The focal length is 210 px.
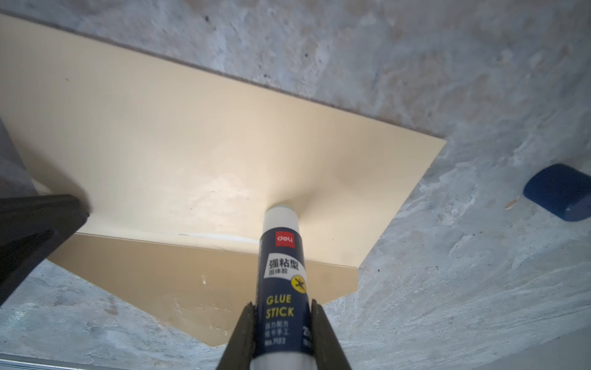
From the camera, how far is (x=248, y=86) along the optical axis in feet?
0.315

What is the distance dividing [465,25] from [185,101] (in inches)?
5.01

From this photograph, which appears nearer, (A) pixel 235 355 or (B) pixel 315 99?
(A) pixel 235 355

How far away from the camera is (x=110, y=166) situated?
0.372 feet

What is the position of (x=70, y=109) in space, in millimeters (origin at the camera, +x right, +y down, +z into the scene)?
(-100, -40, 97)

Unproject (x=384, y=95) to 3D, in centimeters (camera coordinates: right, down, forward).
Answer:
(4.9, -4.8, 10.3)

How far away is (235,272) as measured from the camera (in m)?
0.151

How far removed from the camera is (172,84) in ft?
0.307

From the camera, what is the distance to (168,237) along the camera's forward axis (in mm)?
145

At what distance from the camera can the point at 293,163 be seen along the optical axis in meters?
0.120

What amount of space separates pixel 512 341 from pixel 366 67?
0.439 m

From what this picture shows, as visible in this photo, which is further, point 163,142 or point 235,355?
point 163,142

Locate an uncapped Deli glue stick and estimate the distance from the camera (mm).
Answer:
(283, 272), 96 mm

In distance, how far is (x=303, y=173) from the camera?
0.124 m

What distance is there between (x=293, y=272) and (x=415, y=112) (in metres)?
0.099

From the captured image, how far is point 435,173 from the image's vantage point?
130mm

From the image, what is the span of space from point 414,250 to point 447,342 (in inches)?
8.84

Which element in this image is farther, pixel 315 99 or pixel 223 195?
pixel 223 195

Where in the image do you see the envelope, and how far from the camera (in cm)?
(191, 144), 10.9 cm
